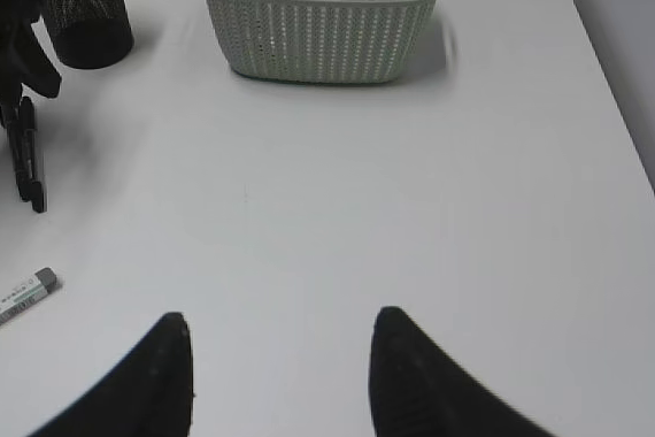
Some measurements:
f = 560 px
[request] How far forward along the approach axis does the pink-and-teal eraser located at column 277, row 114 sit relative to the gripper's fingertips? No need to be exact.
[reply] not in the image
